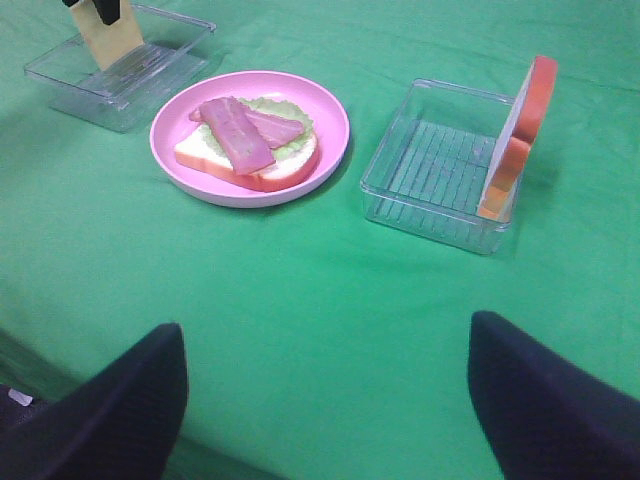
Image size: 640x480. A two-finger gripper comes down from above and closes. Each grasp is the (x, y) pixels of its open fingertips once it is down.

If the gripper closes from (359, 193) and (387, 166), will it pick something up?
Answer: No

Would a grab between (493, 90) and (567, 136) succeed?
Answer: Yes

